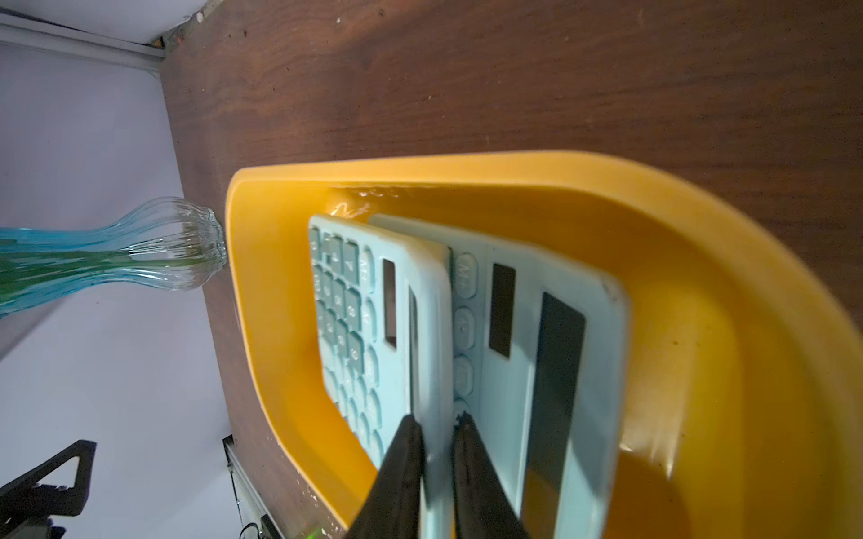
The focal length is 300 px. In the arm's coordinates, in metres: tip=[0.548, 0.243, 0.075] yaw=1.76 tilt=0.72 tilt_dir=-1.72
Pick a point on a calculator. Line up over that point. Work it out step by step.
Calculator: at (540, 311)
Going straight down, the gripper lands at: (471, 400)
Offset right in the picture ≈ 0.022 m
Offset up in the picture ≈ 0.039 m
Picture right, in the arm's axes = (cos(yaw), sin(yaw)) = (cos(1.76), sin(1.76)) = (-0.188, 0.982)
Picture up, in the arm's axes = (-sin(yaw), cos(yaw)) = (-0.982, -0.188)
Move = offset right · picture right + offset up · picture up = 0.022 · (-0.188, 0.982) + 0.039 · (-0.982, -0.188) = (-0.042, 0.014) m
Target = tip + move = (0.548, 0.243) + (-0.042, 0.014) = (0.506, 0.257) m
Distance to move = √((-0.042)² + 0.014²) = 0.044 m
Lined up before moving (within 0.02 m)? 0.044 ≥ 0.02, so no
